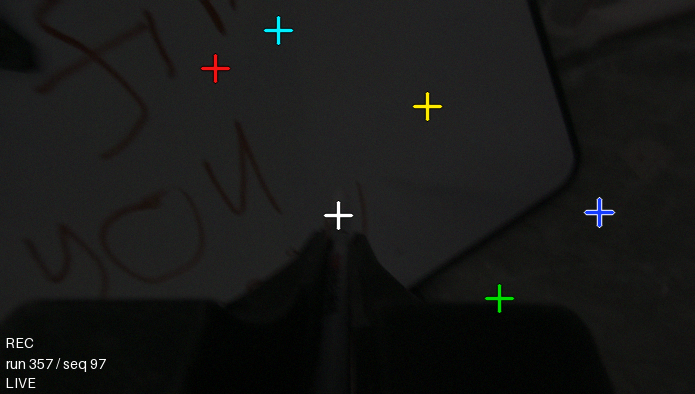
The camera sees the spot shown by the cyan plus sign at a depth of 19cm.
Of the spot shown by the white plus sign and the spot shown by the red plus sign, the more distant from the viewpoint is the spot shown by the red plus sign.
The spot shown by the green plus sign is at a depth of 29cm.
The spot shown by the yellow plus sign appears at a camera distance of 21cm.
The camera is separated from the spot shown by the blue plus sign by 29cm.
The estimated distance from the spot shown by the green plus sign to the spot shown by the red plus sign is 27cm.
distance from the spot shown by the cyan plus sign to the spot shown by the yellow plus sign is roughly 9cm
